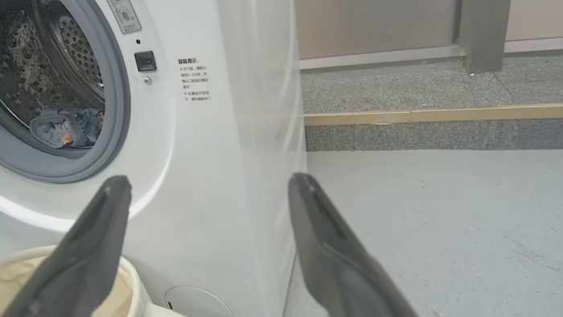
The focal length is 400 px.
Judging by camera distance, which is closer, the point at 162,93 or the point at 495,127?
the point at 162,93

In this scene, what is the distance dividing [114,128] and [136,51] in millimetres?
113

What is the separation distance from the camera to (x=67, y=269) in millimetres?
72

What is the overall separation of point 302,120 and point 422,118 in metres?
0.383

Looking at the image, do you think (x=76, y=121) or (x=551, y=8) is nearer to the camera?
(x=76, y=121)

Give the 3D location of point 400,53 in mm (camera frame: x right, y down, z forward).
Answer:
(381, -344, 1352)

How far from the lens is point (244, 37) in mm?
447

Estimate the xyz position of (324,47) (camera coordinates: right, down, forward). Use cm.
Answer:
(14.6, -38.5, 139.8)

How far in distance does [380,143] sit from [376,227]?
0.321 metres

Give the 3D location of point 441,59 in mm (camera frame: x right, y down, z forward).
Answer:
(491, -311, 1307)

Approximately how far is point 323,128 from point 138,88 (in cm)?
75.0

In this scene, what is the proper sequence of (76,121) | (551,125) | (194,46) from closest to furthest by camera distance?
(194,46)
(76,121)
(551,125)

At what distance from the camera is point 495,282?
2.469 feet

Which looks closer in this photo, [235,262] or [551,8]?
[235,262]

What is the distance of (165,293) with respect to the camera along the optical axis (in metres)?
0.598

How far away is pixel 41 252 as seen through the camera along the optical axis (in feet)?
1.879

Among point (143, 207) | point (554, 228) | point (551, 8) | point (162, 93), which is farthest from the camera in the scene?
point (551, 8)

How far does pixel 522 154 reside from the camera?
107.7 cm

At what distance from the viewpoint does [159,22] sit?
381mm

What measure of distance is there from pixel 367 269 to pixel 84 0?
43.3 centimetres

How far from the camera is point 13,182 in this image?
0.572 meters

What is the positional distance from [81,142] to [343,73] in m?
0.972

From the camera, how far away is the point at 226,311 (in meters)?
0.592
